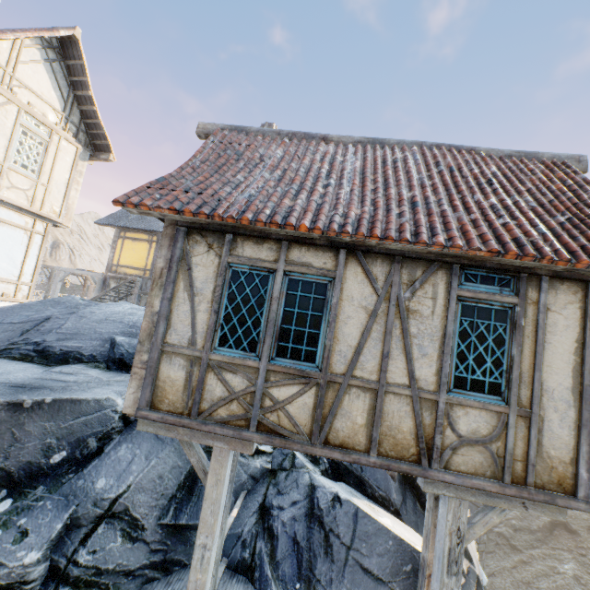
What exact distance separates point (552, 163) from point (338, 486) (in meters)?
8.24

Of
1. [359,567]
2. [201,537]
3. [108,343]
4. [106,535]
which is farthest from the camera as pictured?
[108,343]

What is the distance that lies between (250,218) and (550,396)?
4612 millimetres

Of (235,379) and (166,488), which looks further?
(166,488)

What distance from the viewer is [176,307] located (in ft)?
14.5

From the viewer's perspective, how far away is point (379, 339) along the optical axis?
411 cm

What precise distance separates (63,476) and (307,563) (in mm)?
4406

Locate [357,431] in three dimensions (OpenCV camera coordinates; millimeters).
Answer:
(841, 1850, 3986)

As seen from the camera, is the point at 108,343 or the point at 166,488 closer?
the point at 166,488

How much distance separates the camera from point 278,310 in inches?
169

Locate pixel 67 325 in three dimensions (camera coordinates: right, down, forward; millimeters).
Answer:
(-5088, 692, 6605)

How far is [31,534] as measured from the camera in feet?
13.4

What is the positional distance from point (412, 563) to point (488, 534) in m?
17.6

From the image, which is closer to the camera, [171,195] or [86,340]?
[171,195]

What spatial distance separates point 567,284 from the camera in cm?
399

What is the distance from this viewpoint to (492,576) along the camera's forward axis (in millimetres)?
14734

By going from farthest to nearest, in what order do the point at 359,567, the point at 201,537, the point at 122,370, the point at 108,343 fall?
the point at 108,343 > the point at 122,370 > the point at 359,567 > the point at 201,537

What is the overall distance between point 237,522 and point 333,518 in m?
2.02

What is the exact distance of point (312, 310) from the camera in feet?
13.9

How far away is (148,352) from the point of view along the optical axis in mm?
4398

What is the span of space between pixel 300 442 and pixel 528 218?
464 centimetres

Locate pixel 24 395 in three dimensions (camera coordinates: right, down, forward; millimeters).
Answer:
(-3984, 1486, 4344)

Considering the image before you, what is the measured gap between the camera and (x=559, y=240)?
13.0 feet
